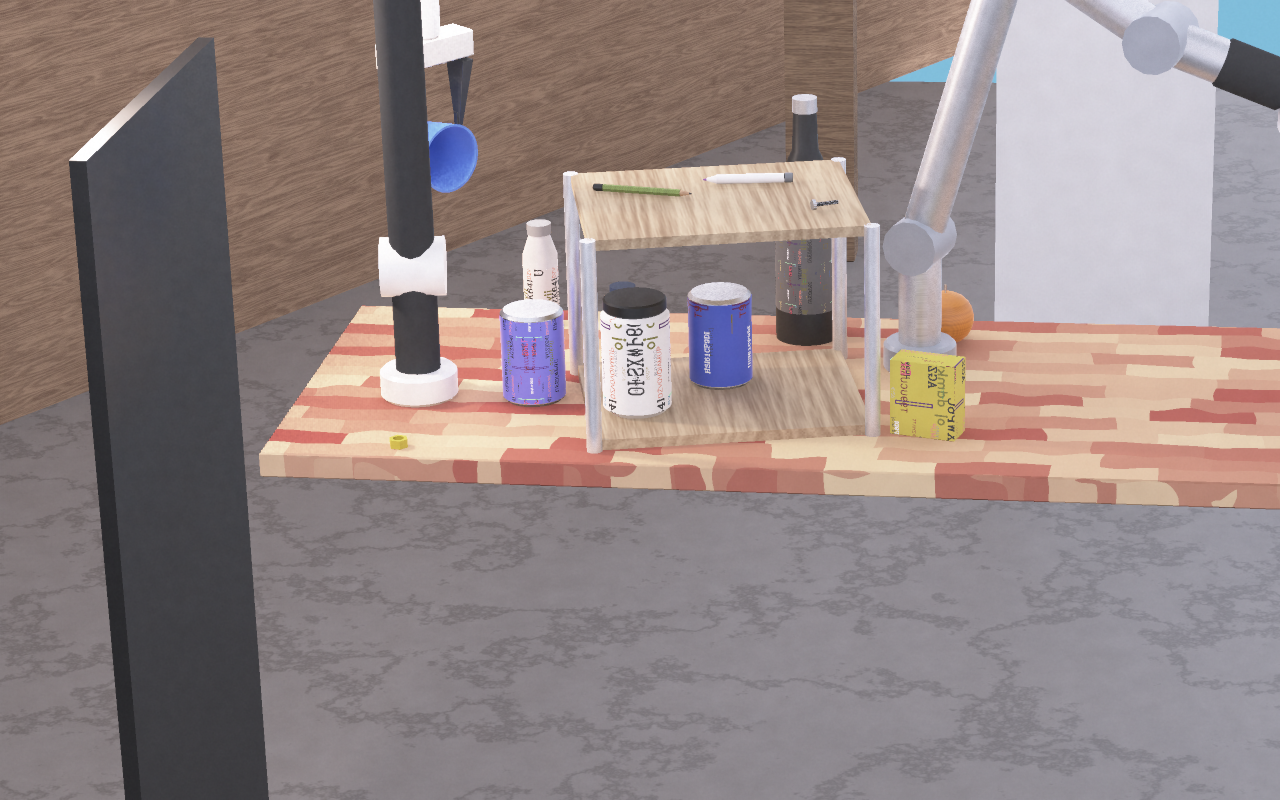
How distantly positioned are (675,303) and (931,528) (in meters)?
1.284

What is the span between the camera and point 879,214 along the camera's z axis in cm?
764.1

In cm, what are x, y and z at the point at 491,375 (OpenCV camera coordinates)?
(-17.7, -2.9, 418.7)

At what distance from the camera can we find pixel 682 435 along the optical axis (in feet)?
12.961

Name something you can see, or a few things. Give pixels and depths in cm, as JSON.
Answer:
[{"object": "pencil", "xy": [639, 190], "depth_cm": 401.3}, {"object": "marker", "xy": [750, 178], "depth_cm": 403.8}]

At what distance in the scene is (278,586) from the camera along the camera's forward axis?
582.9 centimetres

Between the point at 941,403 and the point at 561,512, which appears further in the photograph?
the point at 561,512

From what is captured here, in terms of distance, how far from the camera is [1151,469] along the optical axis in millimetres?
3848

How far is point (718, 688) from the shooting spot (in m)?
5.412

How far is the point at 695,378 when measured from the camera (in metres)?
4.091

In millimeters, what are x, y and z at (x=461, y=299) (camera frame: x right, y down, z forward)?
(-365, -206, 7183)

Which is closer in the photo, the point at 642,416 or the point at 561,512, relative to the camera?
the point at 642,416

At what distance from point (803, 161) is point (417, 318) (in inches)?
19.26

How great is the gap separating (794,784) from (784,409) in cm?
121.5

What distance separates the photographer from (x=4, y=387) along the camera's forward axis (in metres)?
6.565

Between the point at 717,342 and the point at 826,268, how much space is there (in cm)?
23.4

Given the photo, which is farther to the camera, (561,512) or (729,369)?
(561,512)

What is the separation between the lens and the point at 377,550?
596.1 centimetres
